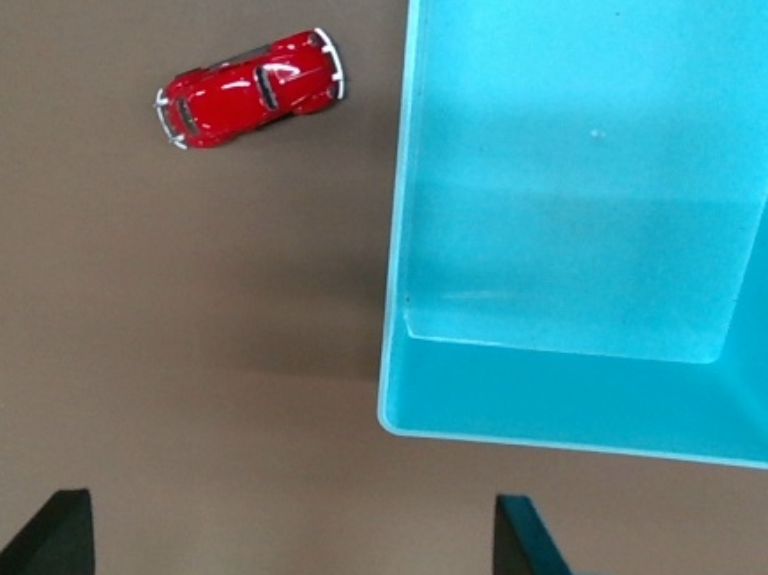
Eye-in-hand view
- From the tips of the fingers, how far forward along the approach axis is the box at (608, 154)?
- 27 centimetres
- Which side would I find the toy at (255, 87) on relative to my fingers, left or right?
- Left
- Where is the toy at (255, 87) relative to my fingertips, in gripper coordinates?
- Left: 4 centimetres, up: 13 centimetres, forward: 25 centimetres
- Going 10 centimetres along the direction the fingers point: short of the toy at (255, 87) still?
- Yes
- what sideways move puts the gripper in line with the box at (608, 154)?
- Right: 18 centimetres
